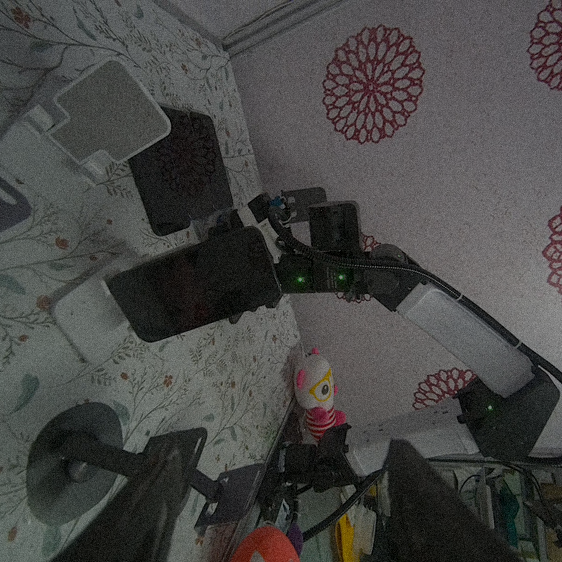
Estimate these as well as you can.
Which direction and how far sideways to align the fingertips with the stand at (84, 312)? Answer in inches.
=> left: 7.2 inches
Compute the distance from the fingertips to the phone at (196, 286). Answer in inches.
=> approx. 8.4 inches
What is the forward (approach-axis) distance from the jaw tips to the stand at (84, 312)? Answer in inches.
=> approx. 7.3 inches
